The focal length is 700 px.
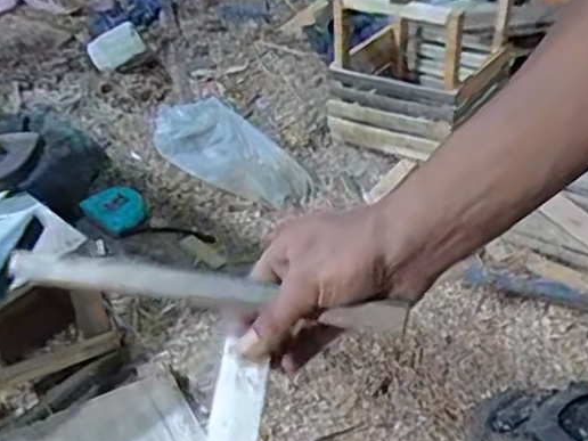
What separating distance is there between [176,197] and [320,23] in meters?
0.594

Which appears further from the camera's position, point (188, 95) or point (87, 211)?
point (188, 95)

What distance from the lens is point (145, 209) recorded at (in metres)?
1.050

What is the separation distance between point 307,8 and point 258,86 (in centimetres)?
31.2

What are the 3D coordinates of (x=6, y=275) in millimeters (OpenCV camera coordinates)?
(-187, 37, 469)

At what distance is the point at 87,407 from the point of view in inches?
32.64

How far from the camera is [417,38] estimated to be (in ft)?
4.312

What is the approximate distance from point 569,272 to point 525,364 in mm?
170

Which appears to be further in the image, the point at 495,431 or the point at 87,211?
the point at 87,211

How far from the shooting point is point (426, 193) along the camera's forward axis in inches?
14.97

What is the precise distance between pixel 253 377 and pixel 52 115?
35.34 inches

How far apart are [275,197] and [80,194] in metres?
0.292

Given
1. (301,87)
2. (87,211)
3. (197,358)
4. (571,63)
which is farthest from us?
(301,87)

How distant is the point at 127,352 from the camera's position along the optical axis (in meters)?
0.878

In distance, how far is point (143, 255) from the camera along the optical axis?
1.002m

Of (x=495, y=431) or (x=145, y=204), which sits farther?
(x=145, y=204)

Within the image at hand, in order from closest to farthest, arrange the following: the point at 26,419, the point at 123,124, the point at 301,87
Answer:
the point at 26,419, the point at 123,124, the point at 301,87

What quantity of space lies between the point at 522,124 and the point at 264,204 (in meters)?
0.749

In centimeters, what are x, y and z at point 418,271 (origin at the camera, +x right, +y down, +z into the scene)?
(7.1, 2.9, 39.1)

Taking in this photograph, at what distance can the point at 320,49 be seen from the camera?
56.14 inches

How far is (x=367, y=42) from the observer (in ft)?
4.108

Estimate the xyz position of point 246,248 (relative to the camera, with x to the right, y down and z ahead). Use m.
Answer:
(-0.068, 0.043, 1.033)

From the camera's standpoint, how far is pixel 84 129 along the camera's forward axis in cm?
117.9
